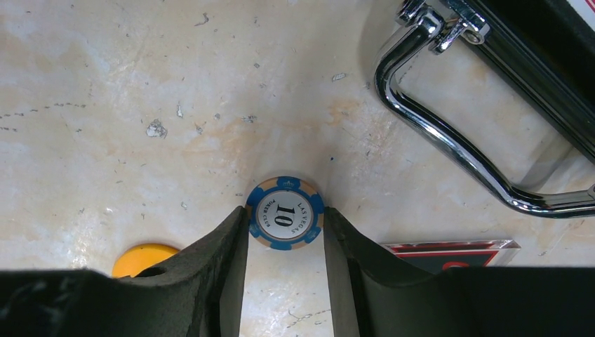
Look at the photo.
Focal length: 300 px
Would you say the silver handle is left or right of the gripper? right
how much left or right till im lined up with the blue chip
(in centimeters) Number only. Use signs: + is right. -0.3
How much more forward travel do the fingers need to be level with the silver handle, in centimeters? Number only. 1.3
